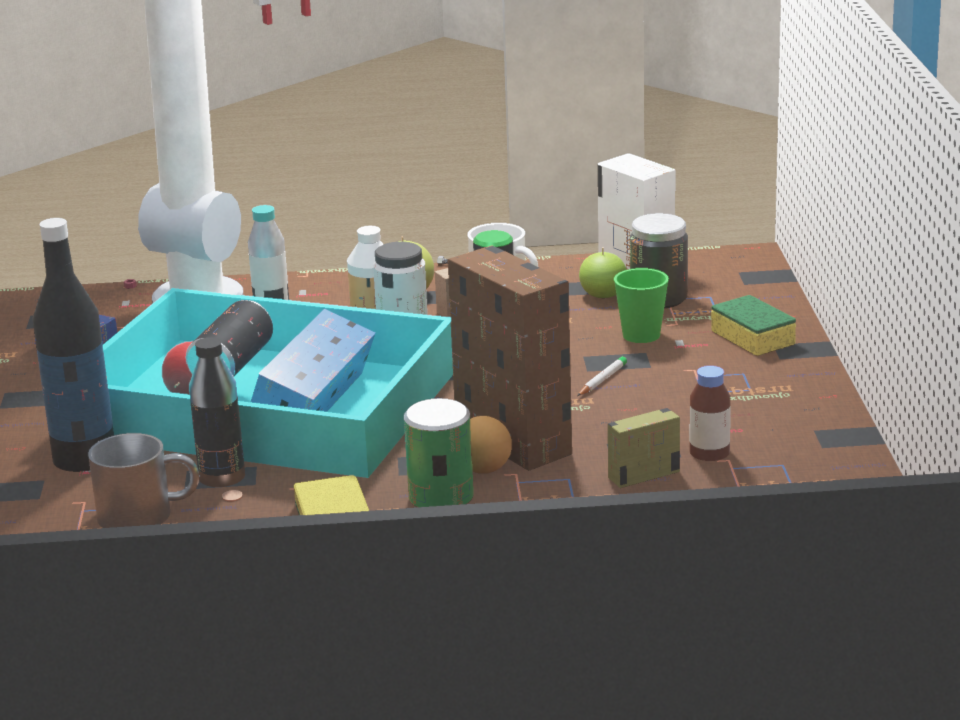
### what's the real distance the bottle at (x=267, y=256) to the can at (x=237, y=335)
Just about 29 centimetres.

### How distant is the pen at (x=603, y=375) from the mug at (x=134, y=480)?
Estimated: 64 centimetres.

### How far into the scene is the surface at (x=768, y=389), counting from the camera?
It's 255 centimetres away.

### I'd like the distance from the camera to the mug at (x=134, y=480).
About 225 centimetres from the camera.

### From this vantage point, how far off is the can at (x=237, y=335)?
Estimated at 250 centimetres.

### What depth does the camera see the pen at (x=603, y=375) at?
Looks like 258 centimetres.

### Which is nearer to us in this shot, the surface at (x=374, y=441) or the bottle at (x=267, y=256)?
The surface at (x=374, y=441) is closer to the camera.

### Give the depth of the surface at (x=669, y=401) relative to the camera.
Approximately 253 centimetres.

